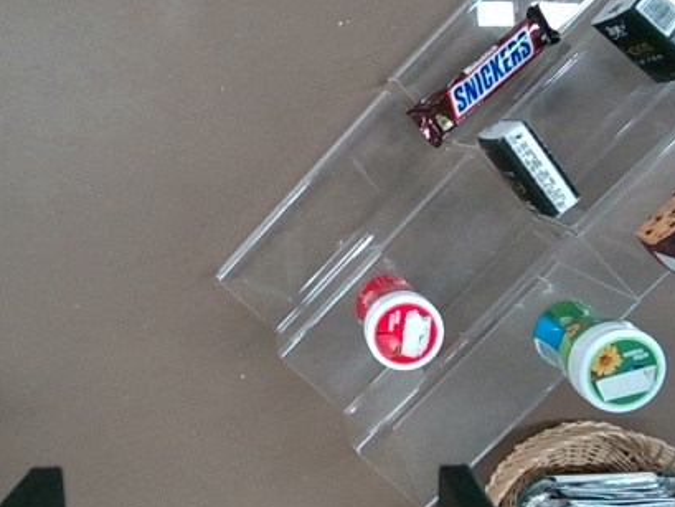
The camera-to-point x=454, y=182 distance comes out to 23.2 inches.
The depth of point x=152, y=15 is 21.9 inches.
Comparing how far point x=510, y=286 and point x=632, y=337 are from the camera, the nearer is point x=632, y=337.
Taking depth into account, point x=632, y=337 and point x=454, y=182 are 9.3 inches apart.
